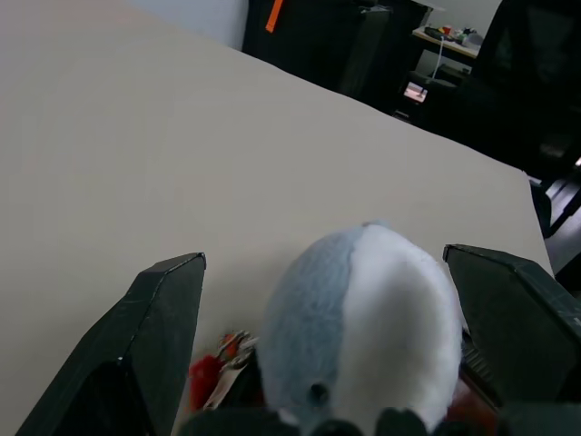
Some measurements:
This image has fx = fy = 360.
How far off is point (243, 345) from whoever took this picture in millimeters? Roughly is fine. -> Point (243, 345) lies at roughly 156mm from the camera.
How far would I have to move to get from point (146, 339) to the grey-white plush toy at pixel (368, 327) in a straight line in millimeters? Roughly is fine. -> The actual distance between point (146, 339) and the grey-white plush toy at pixel (368, 327) is close to 54mm.
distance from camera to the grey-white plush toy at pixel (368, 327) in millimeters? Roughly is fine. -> Along the camera's viewing axis, the grey-white plush toy at pixel (368, 327) is 93mm out.
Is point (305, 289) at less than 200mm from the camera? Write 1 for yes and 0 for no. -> 1
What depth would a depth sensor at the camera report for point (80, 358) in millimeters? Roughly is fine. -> Seen from the camera, point (80, 358) lies at a depth of 60mm.
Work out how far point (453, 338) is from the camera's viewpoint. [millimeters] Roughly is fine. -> Point (453, 338) lies at roughly 93mm from the camera.
